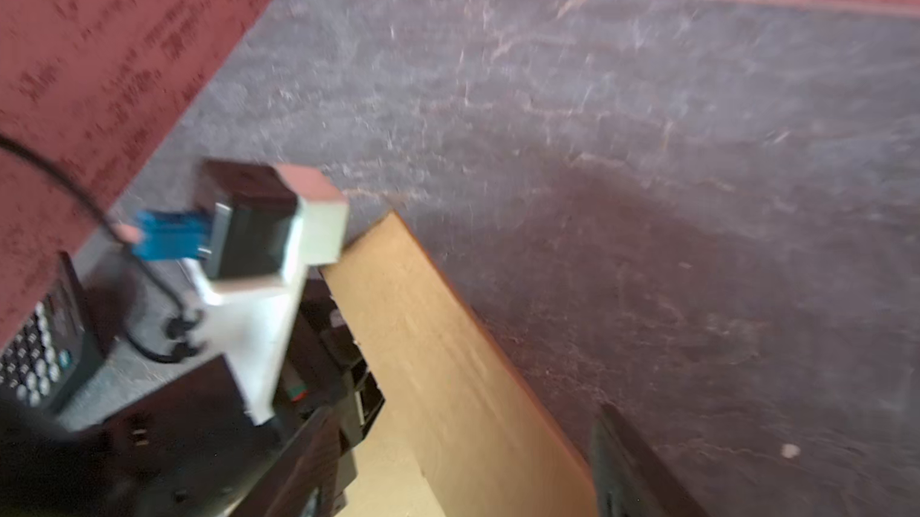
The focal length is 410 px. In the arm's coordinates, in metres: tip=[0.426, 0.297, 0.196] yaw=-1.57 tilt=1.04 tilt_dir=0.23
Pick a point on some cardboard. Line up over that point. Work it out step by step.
Cardboard: pixel (508, 475)
Spot straight below the gripper: (491, 436)
Gap right in the image ≈ 0.004 m
Gap up in the image ≈ -0.009 m
Image right, in the arm's axes = (cos(yaw), sin(yaw)) = (cos(-1.57), sin(-1.57)) = (0.001, -1.000)
Image up, in the arm's axes = (-sin(yaw), cos(yaw)) = (1.000, 0.001)
Move = gap right · image right + gap up · image up = 0.004 · (0.001, -1.000) + (-0.009) · (1.000, 0.001) = (-0.009, -0.004) m
New position = tip + move = (0.426, 0.297) + (-0.009, -0.004) = (0.417, 0.293) m
Length of the move = √((-0.009)² + (-0.004)²) = 0.010 m
Lined up to begin with (within 0.02 m)? 0.010 < 0.02, so yes
